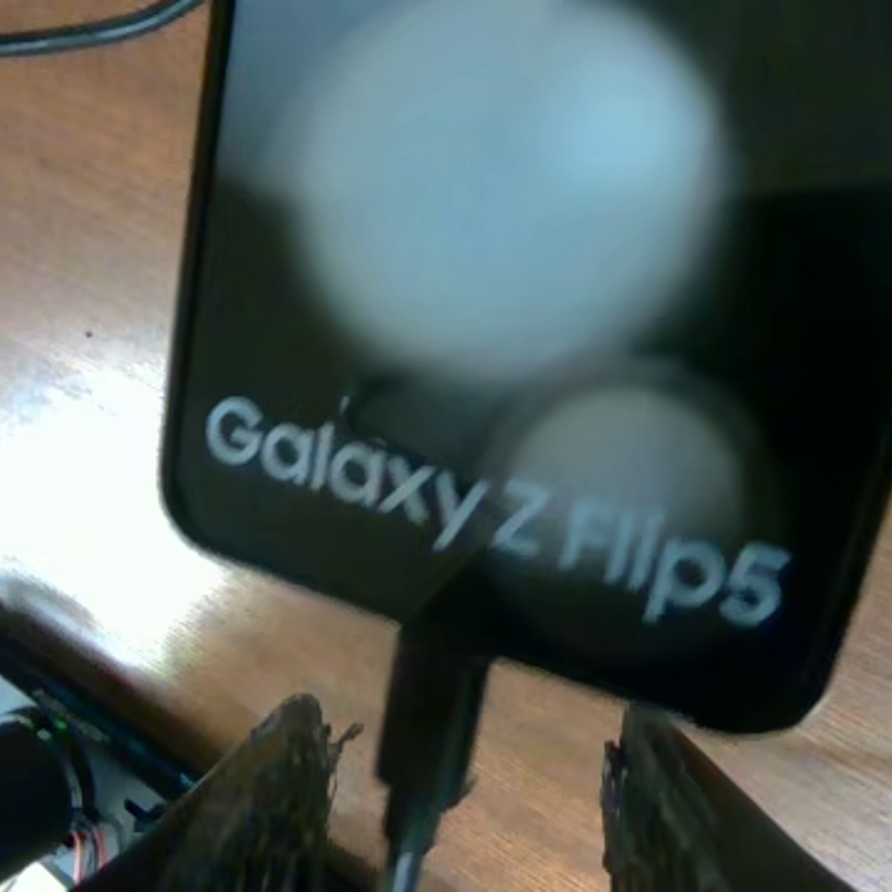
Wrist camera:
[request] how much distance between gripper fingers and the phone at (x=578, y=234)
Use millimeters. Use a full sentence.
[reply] The distance from the fingertips to the phone at (x=578, y=234) is 59 mm.
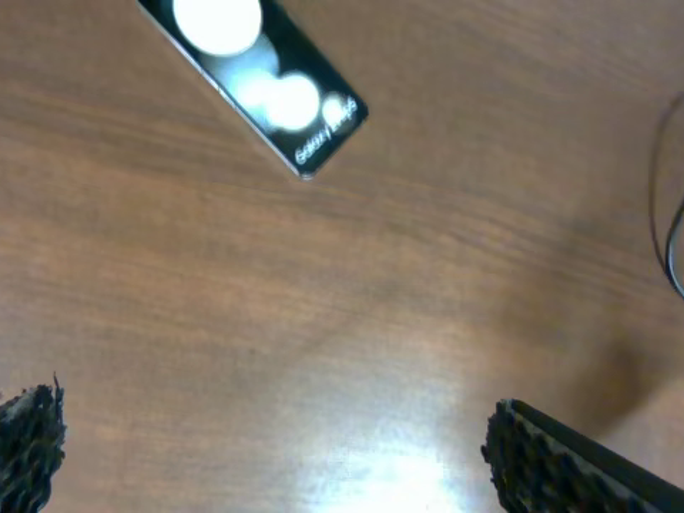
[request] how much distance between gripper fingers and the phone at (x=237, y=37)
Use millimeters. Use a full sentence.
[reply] The distance from the fingertips to the phone at (x=237, y=37) is 270 mm.
